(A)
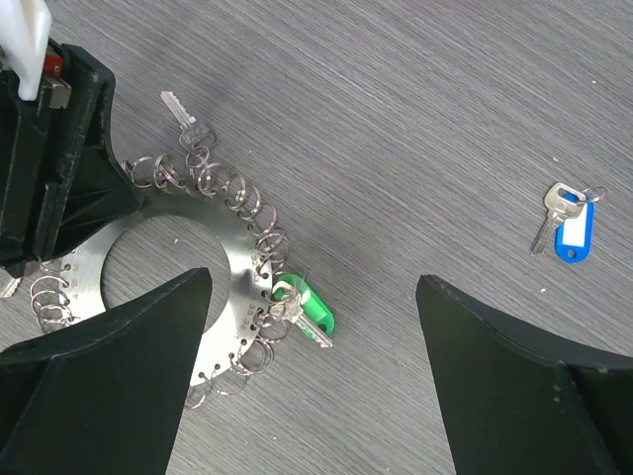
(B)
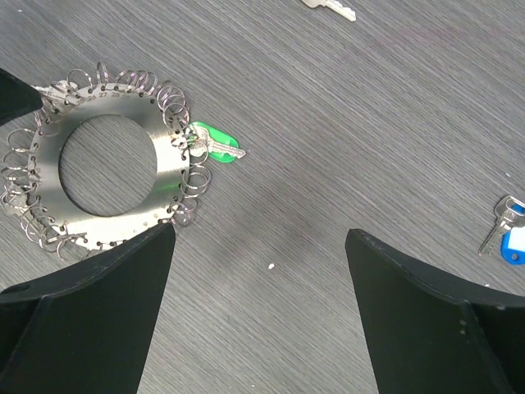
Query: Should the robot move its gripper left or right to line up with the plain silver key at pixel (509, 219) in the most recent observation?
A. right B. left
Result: A. right
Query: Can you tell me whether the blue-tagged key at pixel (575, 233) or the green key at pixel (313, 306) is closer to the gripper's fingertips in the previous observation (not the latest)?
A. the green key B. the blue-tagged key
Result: A. the green key
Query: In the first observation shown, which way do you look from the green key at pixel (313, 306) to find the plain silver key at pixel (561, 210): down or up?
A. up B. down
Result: A. up
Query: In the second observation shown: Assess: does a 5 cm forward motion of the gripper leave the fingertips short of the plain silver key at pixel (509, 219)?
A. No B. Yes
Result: B. Yes
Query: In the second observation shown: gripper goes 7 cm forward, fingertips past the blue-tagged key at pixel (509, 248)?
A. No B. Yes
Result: B. Yes
